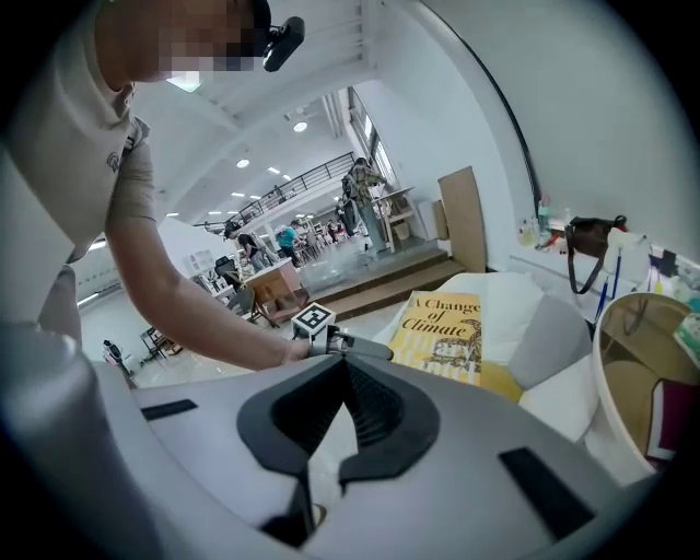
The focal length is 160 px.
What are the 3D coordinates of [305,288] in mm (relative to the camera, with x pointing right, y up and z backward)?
(-559, -132, -2053)

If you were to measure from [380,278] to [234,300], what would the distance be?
1.678m

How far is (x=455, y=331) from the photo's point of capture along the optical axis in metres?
0.281

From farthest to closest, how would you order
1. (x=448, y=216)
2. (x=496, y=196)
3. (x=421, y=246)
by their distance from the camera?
(x=421, y=246) → (x=448, y=216) → (x=496, y=196)

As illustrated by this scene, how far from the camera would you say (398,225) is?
2223mm

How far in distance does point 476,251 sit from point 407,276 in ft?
2.237

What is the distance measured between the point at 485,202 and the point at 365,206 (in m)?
1.454

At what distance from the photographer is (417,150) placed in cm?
145.8

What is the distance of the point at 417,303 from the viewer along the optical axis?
37.9 cm

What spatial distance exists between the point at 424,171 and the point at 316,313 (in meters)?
1.927

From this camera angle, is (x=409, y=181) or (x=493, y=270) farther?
(x=409, y=181)

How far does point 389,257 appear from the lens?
71.96 inches

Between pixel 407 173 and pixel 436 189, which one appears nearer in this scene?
pixel 436 189

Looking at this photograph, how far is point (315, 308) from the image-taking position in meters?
0.335

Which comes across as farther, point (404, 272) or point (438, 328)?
point (404, 272)

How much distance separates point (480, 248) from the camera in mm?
1127

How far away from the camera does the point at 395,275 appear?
5.345ft

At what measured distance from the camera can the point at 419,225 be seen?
1912mm

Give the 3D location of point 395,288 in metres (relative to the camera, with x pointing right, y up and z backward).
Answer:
(0.427, -0.098, -1.520)

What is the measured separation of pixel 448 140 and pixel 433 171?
42.3 cm

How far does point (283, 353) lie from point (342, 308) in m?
1.295

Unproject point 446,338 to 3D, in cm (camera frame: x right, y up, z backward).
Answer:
(18.2, -11.4, -27.5)

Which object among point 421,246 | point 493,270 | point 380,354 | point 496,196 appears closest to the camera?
point 380,354
